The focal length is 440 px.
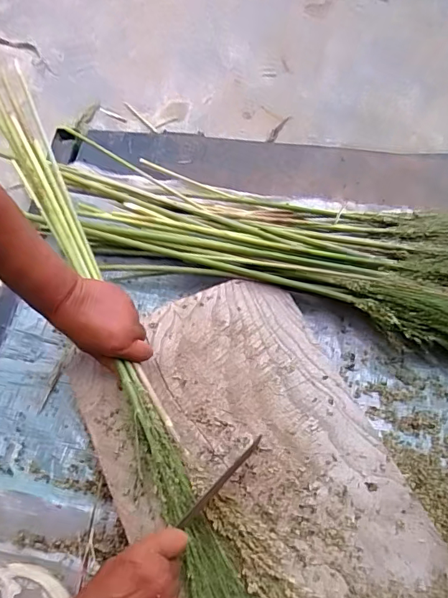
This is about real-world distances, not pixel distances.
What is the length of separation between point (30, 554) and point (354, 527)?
36.6 centimetres

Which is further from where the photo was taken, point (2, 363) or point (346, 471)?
point (2, 363)

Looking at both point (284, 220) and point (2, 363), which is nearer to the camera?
point (2, 363)

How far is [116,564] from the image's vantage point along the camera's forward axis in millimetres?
349

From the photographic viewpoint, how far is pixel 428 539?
0.431 meters

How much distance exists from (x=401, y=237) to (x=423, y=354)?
174 mm

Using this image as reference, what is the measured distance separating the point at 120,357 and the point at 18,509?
21.4cm

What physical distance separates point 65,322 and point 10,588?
0.901ft

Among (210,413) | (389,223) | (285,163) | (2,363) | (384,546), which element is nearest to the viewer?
(384,546)

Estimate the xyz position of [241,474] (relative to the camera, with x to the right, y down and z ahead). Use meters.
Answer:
(0.020, 0.201, 0.477)

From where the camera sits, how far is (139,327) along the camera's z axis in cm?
51.2

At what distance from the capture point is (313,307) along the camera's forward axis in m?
0.641

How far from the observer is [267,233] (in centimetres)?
64.6

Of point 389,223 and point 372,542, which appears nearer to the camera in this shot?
point 372,542

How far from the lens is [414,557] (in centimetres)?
42.1

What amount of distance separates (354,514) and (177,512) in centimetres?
19.5

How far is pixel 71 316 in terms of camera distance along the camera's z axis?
0.478 meters

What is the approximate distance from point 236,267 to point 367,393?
24.7 cm

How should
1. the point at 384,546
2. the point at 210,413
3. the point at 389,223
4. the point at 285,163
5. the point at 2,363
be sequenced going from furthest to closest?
the point at 285,163, the point at 389,223, the point at 2,363, the point at 210,413, the point at 384,546

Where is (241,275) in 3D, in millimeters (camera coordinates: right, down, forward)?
(26, -28, 616)

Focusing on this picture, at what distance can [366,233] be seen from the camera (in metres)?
0.655

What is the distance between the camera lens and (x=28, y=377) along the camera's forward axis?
1.932 feet

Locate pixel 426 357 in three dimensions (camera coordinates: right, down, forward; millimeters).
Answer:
(289, 84, 599)
